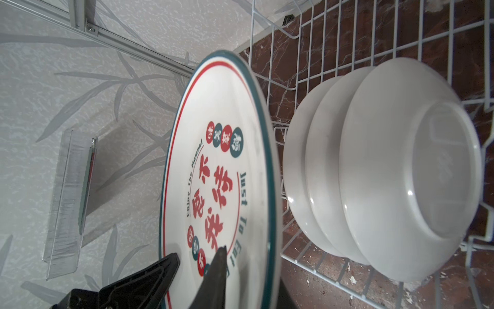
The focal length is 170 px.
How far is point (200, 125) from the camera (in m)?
0.162
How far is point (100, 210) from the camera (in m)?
0.587
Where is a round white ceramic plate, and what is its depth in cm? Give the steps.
Pixel: (326, 126)
Endpoints: (335, 248), (340, 79)
Size in the image = sqrt((340 - 335)^2 + (248 - 79)^2) = 169 px
Real size: about 14.6 cm
Depth = focal length * real size / size in the image = 170 * 14.6 / 169 = 14.7 cm
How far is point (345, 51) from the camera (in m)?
0.315
